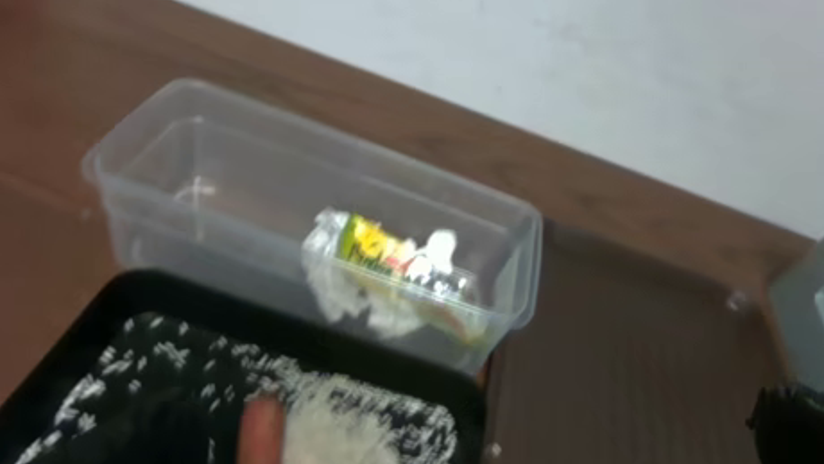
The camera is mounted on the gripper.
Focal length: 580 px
Is the target, the black tray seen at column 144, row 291, left or right of where the fingers are?
left
How far must I push the gripper forward so the fingertips line up with the black tray in cm? No need to be exact.
about 26 centimeters
